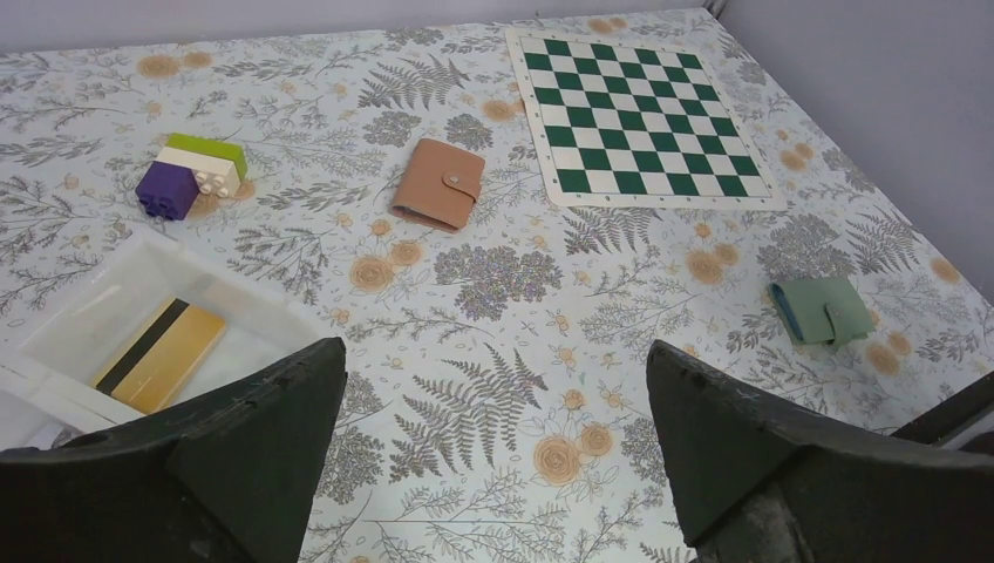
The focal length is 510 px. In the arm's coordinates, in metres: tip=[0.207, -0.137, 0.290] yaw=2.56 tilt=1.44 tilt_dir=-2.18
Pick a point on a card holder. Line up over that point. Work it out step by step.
Card holder: pixel (436, 196)
Going straight down, the gripper lands at: (419, 506)
Gap right in the image ~ -0.009 m (measured parallel to the ground, though from here the point appears right of the landing spot)
Gap up in the image ~ 0.293 m
Image right, in the arm's axes = (cos(yaw), sin(yaw)) = (cos(2.56), sin(2.56)) = (-0.836, 0.549)
Image up, in the arm's axes = (-sin(yaw), cos(yaw)) = (-0.549, -0.836)
Move = gap right * image right + gap up * image up = -0.009 * (-0.836, 0.549) + 0.293 * (-0.549, -0.836) = (-0.153, -0.250) m
Target = tip + move = (0.207, -0.137) + (-0.153, -0.250) = (0.054, -0.387) m
Distance to move = sqrt((-0.153)**2 + (-0.250)**2) = 0.293 m
Lined up before the move (within 0.02 m)? 0.293 >= 0.02, so no
